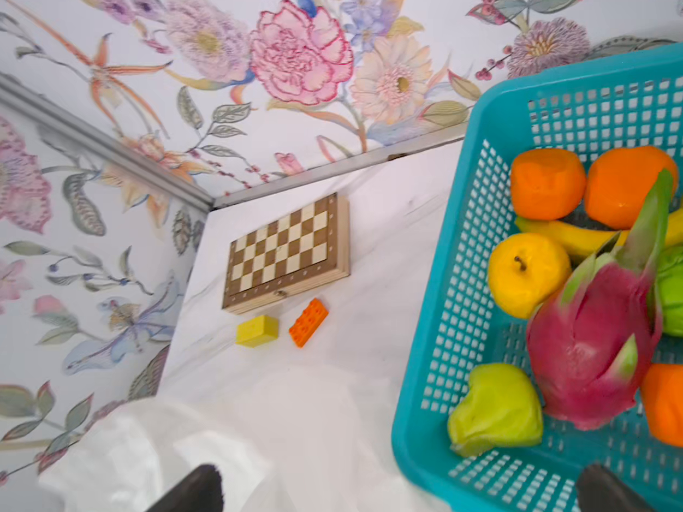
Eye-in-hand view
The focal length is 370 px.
Prompt: which direction does the green fruit at (498, 418) need to be dragged to reach the orange at (625, 170), right or left?
Response: right

Prompt: If the camera-carrying gripper advances 100 millimeters, do the fingertips travel past the point even with the green fruit at (498, 418)? Return a boolean.
Response: False

Prompt: After the gripper moves 160 millimeters in its pointing direction, are the fingertips beyond the point level with the orange at (625, 170)? Return a boolean.
Response: False

Prompt: On screen, relative to the orange at (625, 170), is the green fruit at (498, 418) up or down?
Response: down

